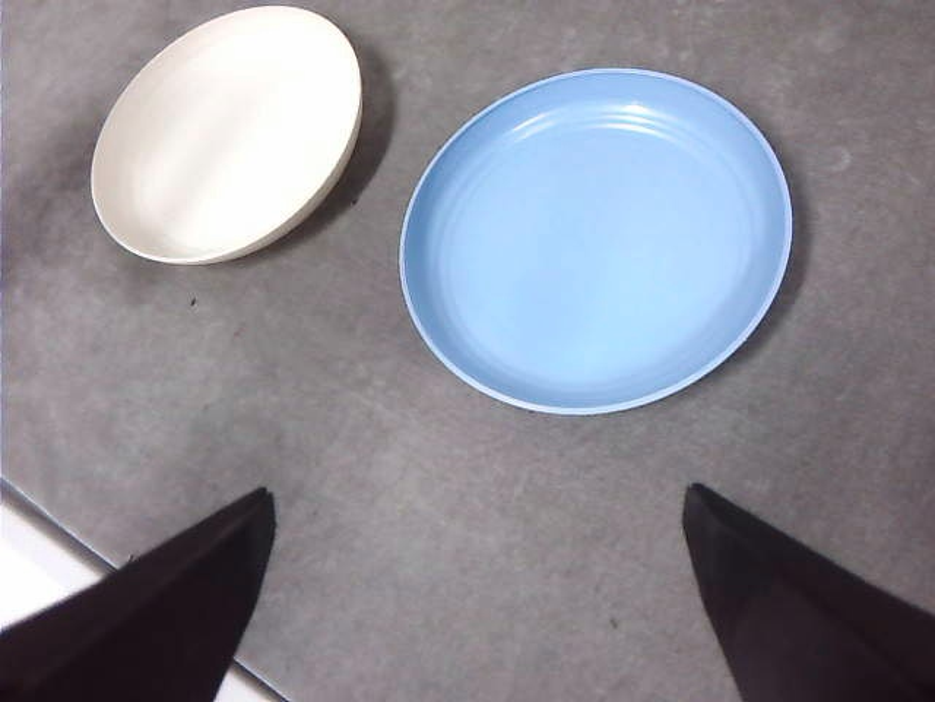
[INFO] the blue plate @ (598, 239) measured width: 19.9 centimeters
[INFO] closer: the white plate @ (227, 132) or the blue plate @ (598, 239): The blue plate
